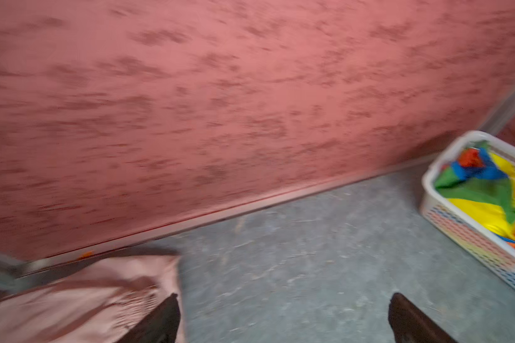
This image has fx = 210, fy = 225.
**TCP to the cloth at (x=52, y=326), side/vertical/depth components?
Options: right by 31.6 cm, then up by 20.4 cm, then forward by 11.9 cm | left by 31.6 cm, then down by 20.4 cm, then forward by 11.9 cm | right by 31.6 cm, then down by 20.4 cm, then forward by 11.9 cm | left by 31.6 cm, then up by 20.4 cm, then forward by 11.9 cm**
left by 31.6 cm, then down by 20.4 cm, then forward by 11.9 cm

